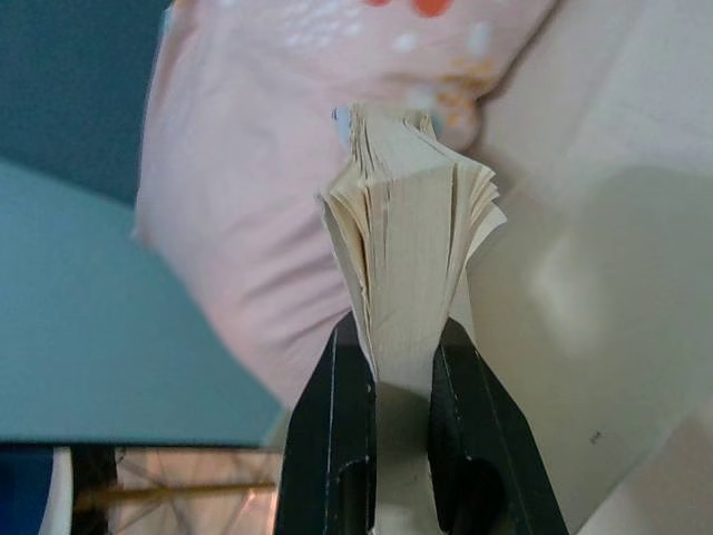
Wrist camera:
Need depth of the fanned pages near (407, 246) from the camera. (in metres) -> 0.08 m
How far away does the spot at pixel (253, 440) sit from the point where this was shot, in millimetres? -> 1003 mm
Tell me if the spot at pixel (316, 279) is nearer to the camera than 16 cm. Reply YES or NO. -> NO
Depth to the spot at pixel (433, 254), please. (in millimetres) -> 78 mm
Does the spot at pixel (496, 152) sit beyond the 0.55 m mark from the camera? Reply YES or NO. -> NO
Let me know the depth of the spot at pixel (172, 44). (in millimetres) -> 340 mm
